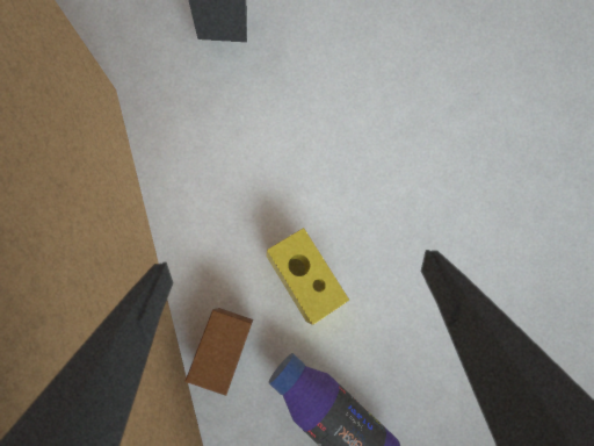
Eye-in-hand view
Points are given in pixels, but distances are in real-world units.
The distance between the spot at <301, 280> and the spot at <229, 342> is 2.8 in.
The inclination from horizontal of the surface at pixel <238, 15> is 90°.
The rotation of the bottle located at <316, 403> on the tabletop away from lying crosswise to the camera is 42°.
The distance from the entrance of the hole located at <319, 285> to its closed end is 0.5 in.
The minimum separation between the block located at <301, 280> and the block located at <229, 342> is 1.5 in.
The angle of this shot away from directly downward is 14°.
